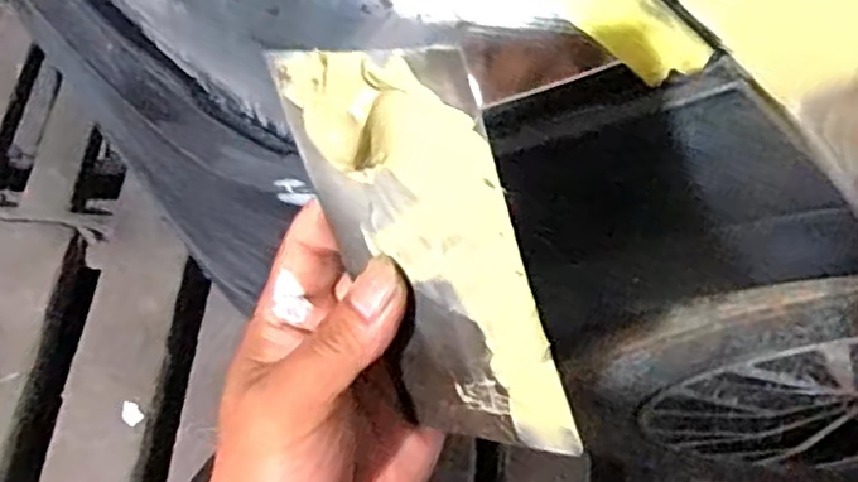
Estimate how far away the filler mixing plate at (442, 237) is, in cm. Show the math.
Opposite edges: (270, 51), (577, 455)
Physical span ≈ 15.5 cm
Span in pixels = sqrt((577 - 270)^2 + (455 - 51)^2) = 507 px
Focal length ≈ 780 px
Depth = focal length * physical span / span in pixels = 780 * 15.5 / 507 = 23.8 cm
